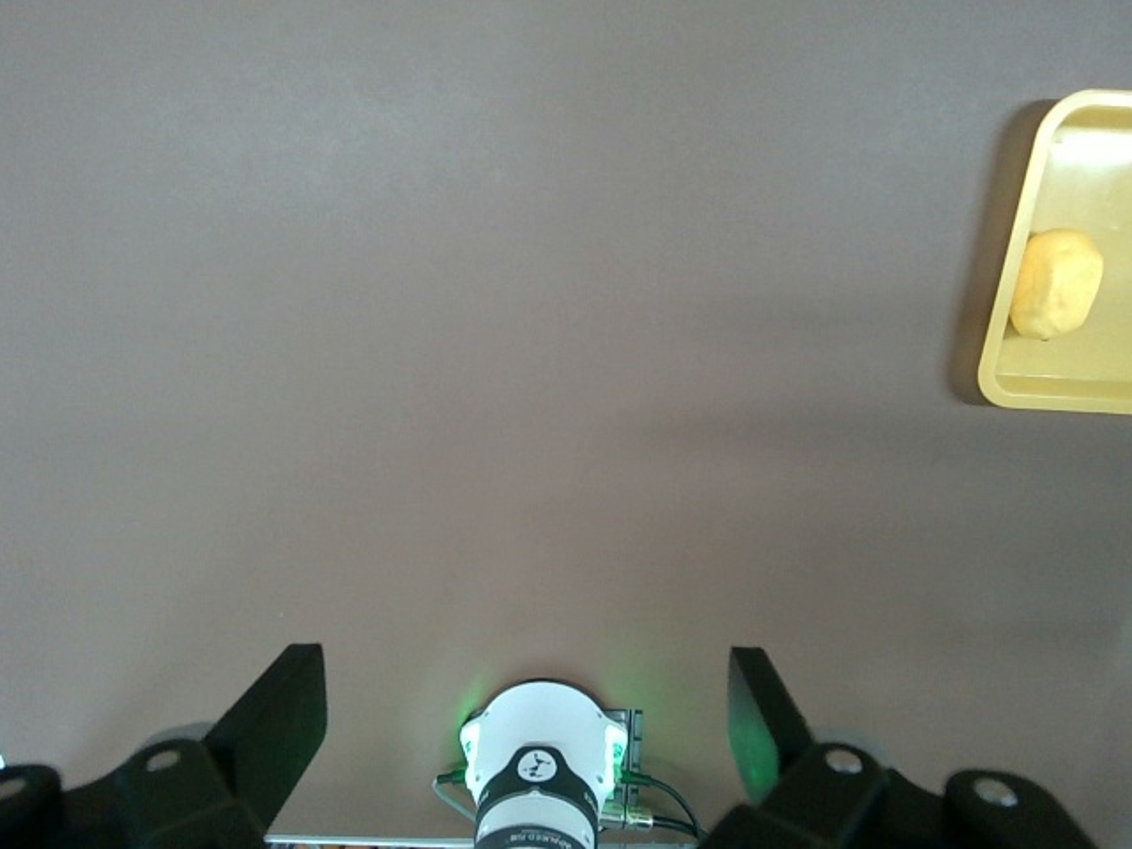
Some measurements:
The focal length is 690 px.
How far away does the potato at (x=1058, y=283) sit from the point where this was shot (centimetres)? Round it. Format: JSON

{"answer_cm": 57}

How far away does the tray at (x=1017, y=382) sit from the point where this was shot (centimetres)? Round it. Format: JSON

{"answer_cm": 63}

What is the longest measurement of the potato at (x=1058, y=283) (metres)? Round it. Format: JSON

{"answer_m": 0.09}

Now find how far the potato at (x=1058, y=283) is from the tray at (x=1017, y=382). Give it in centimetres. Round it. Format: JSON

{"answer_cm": 10}

